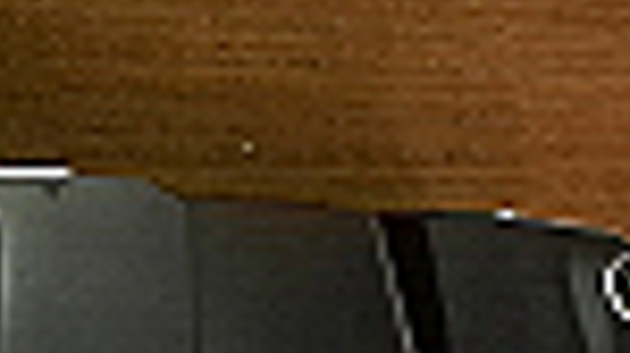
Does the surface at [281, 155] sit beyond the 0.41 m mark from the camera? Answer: Yes
